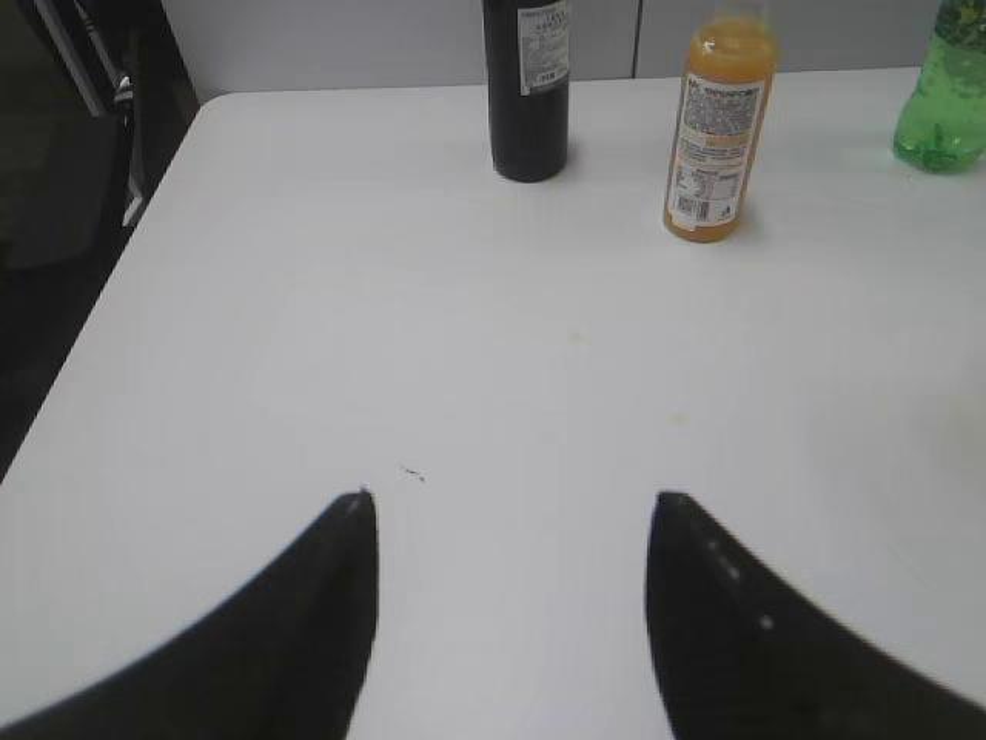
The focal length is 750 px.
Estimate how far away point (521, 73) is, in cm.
50.7
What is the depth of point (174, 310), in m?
0.49
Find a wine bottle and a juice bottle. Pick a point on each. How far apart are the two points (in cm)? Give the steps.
Wine bottle: pixel (527, 85), depth ≈ 51.3 cm
Juice bottle: pixel (720, 130), depth ≈ 44.7 cm
Gap across the image ≈ 12.1 cm
Depth gap = 51.3 − 44.7 = 6.6 cm
Straight-line distance = √(gap across the image² + depth gap²) = √(12.1² + 6.6²) = 13.8 cm
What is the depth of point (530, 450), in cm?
40.8
